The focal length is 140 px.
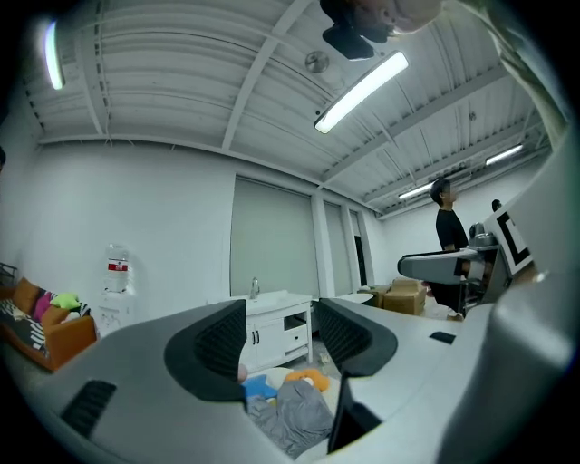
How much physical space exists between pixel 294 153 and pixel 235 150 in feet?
2.904

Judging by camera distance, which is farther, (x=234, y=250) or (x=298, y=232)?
(x=298, y=232)

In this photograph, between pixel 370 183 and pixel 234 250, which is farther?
pixel 370 183

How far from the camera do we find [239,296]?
4.782ft

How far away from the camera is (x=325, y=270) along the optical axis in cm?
225.1

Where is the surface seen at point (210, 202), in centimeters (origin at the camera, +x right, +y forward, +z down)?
(-93.9, 152.7, -36.6)

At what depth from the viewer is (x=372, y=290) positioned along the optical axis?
7.337 feet

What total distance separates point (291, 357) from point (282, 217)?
6.107 feet

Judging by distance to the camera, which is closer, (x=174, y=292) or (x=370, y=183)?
(x=174, y=292)

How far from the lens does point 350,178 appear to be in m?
2.619

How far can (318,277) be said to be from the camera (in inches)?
91.24

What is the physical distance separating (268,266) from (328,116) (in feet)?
6.353

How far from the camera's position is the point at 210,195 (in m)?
1.543

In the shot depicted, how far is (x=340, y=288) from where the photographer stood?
2.512 m

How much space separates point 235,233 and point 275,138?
4.621 ft

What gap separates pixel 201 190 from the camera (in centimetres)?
148.8

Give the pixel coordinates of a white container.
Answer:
(116, 269)

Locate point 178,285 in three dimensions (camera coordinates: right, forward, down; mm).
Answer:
(-1106, 1130, 545)
